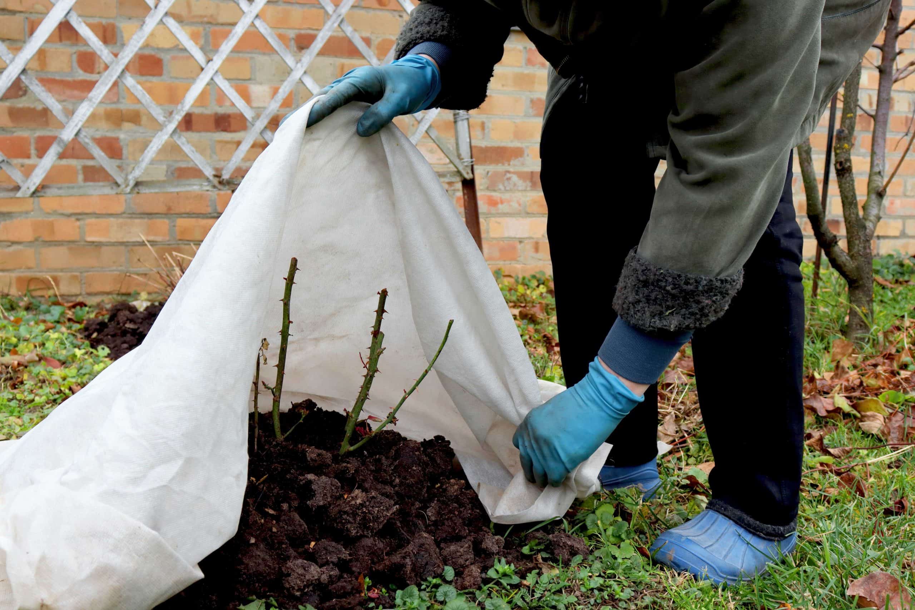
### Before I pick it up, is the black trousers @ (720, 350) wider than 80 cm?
no

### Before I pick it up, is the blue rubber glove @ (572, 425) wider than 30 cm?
no

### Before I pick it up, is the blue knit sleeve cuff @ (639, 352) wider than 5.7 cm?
yes

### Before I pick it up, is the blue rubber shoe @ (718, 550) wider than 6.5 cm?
yes

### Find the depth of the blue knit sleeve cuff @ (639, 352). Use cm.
152.4 cm

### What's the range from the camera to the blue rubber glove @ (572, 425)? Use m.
1.566 m

